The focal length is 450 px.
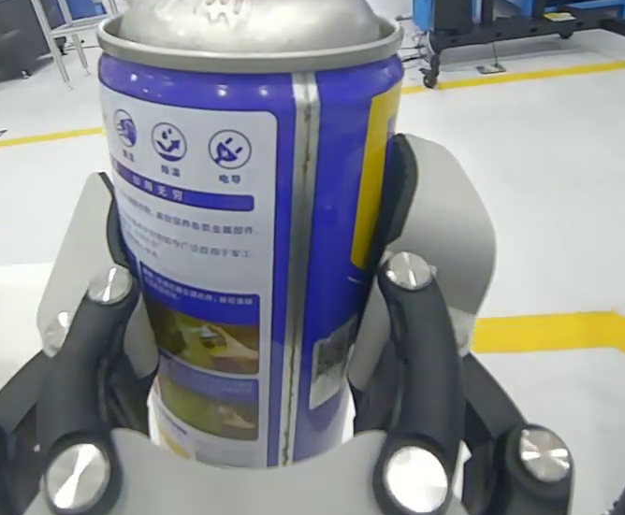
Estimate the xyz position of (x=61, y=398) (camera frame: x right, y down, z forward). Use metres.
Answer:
(-0.041, 0.023, 0.073)

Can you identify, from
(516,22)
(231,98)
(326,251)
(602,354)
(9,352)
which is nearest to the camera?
(231,98)

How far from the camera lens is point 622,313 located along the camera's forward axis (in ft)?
3.537

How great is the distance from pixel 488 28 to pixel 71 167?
2.186 m

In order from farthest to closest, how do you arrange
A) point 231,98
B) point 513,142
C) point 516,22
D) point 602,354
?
point 516,22, point 513,142, point 602,354, point 231,98

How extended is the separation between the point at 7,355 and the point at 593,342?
1091mm

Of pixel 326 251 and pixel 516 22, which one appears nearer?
pixel 326 251

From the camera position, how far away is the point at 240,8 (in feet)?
0.216

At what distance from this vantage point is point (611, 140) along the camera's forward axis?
156.5 cm

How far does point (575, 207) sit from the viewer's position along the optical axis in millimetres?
1355

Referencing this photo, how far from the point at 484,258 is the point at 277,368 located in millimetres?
49

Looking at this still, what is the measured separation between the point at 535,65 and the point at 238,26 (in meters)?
2.473

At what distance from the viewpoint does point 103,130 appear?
90.57 inches

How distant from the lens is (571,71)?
1996mm

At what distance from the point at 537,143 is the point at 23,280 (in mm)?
1660

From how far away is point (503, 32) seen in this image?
2.141 meters

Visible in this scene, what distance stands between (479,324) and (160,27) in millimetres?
1137

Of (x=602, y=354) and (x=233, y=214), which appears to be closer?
(x=233, y=214)

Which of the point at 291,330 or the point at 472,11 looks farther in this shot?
the point at 472,11

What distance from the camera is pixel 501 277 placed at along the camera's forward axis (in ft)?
3.960

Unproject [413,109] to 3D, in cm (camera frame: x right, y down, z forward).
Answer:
(43.6, -64.9, 196.2)

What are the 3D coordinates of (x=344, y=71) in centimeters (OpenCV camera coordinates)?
(0.5, -3.1, 7.3)

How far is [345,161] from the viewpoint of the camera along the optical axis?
8.0 cm
